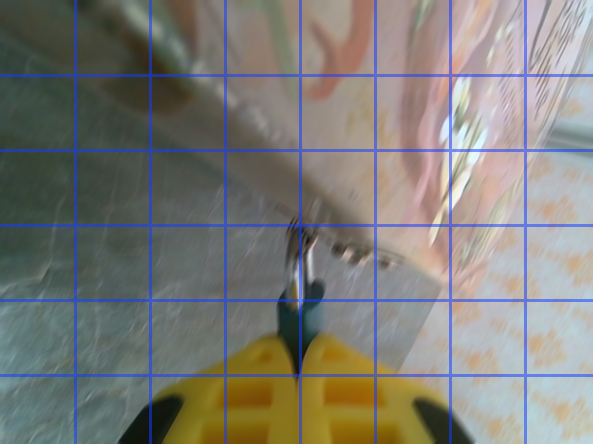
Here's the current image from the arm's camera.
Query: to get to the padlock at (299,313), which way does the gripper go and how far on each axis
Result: 1 millimeter right, 11 millimeters up, 4 millimeters forward
